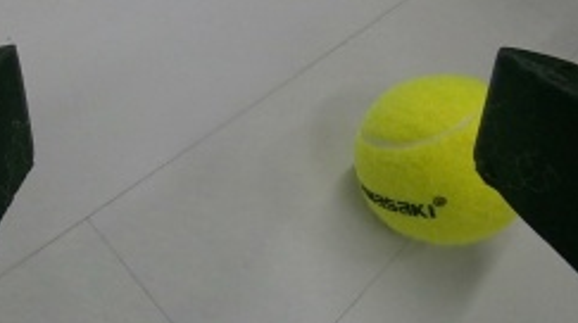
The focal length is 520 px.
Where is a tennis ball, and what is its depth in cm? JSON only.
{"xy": [426, 193], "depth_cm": 17.9}
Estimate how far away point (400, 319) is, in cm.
19.7
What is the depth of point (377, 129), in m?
0.195
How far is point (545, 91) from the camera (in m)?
0.080
